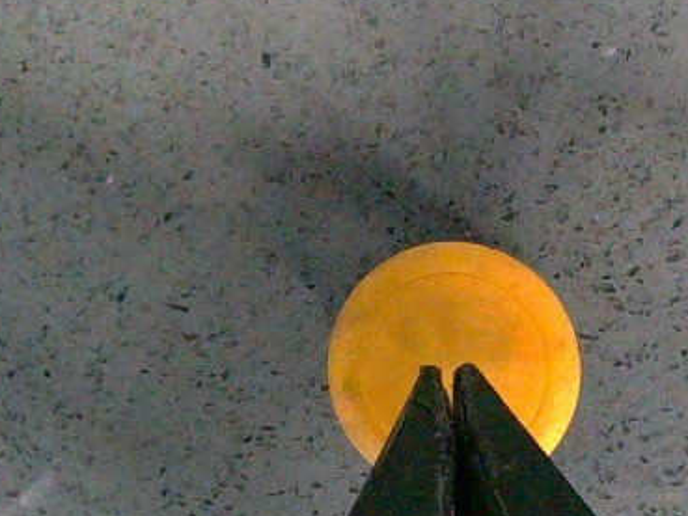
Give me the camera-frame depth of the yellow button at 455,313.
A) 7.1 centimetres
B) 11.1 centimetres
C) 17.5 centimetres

B)

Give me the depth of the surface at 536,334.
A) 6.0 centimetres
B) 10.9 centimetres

B)

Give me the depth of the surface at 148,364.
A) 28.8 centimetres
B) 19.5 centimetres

B)

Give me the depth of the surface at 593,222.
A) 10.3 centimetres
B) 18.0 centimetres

B)

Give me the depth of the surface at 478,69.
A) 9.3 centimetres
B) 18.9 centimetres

B)

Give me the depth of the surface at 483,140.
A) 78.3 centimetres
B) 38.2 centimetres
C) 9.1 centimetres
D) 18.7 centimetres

D)

